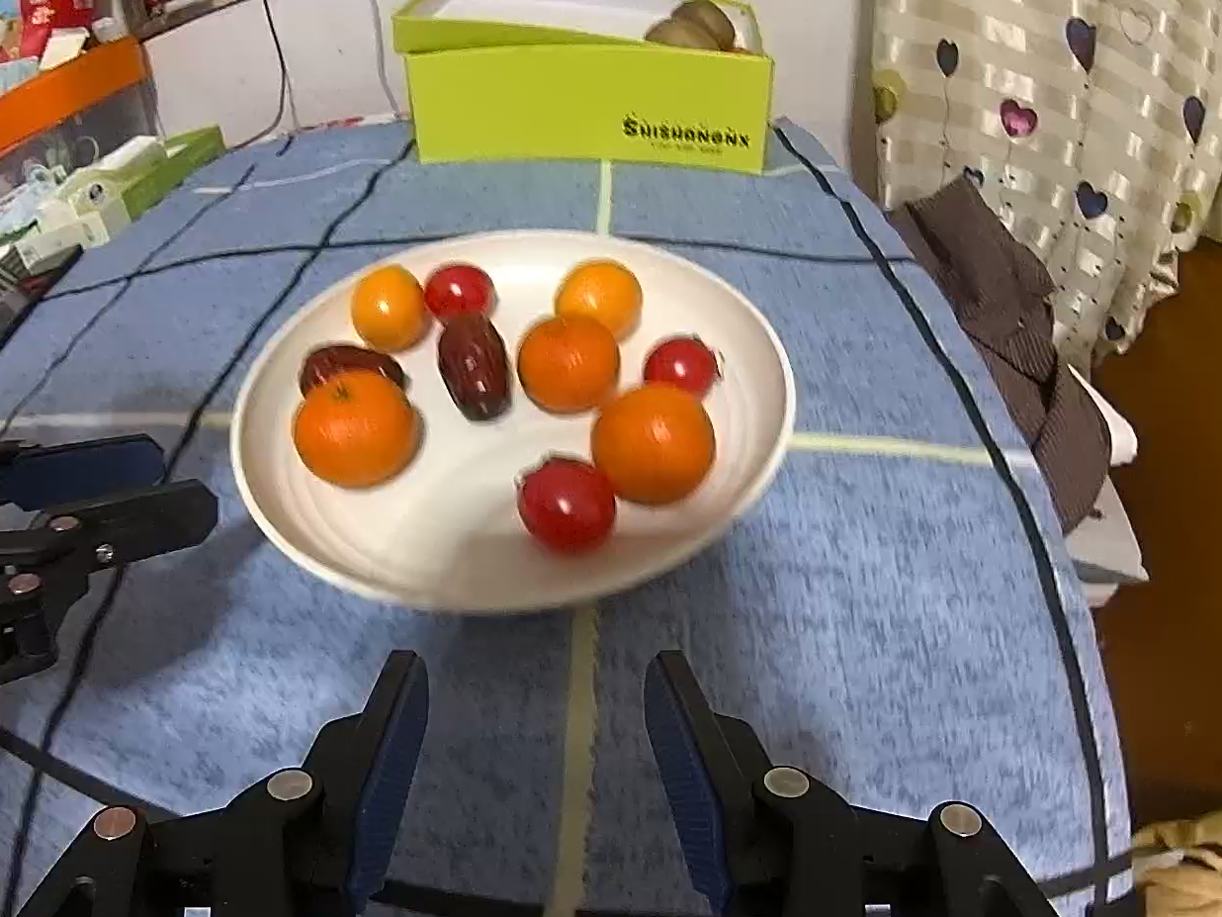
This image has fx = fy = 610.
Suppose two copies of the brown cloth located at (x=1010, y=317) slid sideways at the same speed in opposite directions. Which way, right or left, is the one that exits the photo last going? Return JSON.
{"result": "left"}
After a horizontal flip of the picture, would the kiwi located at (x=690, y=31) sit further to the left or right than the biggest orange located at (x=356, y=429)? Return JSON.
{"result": "left"}
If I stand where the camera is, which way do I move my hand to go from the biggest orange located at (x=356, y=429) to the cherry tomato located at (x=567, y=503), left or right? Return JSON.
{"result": "right"}
